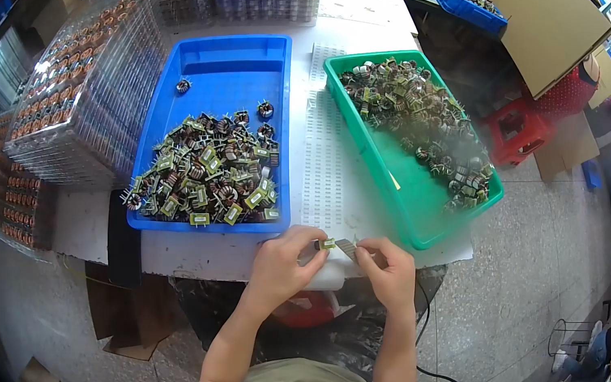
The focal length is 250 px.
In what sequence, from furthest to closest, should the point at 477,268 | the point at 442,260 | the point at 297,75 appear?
the point at 477,268 → the point at 297,75 → the point at 442,260

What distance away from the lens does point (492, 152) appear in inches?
53.55

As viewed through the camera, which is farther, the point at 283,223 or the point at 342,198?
the point at 342,198

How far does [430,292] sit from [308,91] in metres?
0.537

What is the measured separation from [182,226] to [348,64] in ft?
1.324

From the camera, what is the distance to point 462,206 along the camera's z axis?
1.301ft

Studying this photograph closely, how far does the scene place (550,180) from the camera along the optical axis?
137.5 centimetres

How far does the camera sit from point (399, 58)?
45.6 cm

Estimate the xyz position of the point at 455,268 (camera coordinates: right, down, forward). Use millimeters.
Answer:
(793, 436, 1121)

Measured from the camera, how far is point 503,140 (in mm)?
1287

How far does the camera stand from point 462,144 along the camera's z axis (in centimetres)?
38.7

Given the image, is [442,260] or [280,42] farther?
[280,42]

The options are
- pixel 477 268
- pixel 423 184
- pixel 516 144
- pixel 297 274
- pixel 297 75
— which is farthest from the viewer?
pixel 516 144

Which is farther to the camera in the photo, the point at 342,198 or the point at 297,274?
the point at 342,198

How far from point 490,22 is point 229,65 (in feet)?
3.431

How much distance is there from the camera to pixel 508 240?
121.4 centimetres

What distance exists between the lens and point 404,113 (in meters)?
0.425

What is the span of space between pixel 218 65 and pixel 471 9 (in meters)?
0.947

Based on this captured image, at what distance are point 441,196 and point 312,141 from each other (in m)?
0.259

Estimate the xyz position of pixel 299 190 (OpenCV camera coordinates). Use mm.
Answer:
(-9, 0, 399)

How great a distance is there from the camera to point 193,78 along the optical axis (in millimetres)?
437

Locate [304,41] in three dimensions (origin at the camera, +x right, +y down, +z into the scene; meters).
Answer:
(-0.012, -0.336, 0.493)

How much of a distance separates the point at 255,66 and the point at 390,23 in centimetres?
42.0
